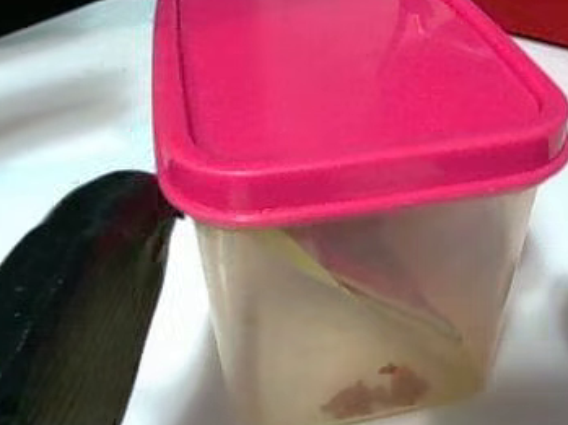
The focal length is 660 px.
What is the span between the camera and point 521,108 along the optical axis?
0.322ft

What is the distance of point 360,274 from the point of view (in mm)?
107

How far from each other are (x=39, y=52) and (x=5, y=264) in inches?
9.02

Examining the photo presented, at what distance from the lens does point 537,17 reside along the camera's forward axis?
257 mm

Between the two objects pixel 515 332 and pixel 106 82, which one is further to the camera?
pixel 106 82

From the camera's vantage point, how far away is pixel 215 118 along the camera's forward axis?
0.103 m

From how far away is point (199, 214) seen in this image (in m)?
0.091

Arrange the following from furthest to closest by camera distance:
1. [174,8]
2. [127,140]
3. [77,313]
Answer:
[127,140], [174,8], [77,313]

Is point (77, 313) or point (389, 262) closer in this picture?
point (77, 313)

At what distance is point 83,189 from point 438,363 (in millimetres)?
74

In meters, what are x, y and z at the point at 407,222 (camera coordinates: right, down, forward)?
(0.019, 0.001, 0.101)

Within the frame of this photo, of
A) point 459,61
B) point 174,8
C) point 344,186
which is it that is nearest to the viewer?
point 344,186

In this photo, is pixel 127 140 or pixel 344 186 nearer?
pixel 344 186

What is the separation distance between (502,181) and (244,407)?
0.068 meters

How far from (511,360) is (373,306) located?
0.048 metres

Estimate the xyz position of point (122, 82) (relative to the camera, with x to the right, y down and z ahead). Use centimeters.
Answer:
(-6.2, -5.1, 25.4)

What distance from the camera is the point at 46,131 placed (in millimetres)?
227

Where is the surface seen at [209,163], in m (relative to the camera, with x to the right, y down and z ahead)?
(-0.010, -0.007, 0.089)

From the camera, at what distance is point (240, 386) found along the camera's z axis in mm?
125

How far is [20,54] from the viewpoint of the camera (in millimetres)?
278

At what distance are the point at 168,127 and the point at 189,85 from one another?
0.060 feet

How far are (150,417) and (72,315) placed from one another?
76mm

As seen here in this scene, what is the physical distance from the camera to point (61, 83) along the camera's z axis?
0.838 feet
